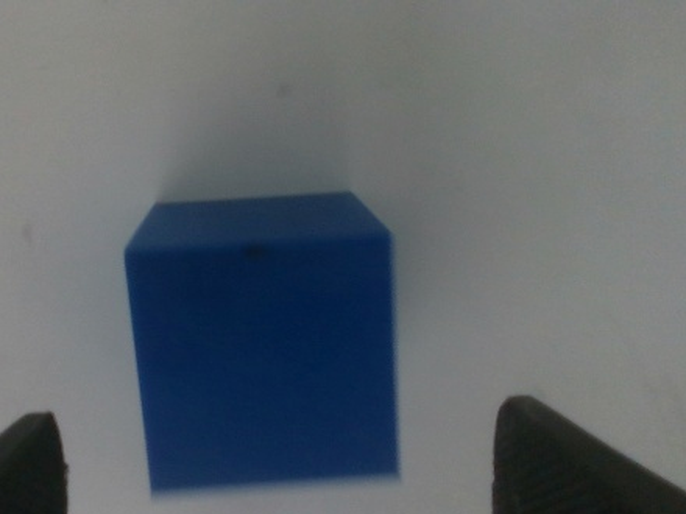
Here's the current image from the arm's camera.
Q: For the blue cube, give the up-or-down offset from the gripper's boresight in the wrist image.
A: Up 11 millimetres.
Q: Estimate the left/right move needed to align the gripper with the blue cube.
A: Left 4 millimetres.
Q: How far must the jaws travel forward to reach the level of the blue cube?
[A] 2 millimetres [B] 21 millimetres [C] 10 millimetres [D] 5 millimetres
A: B
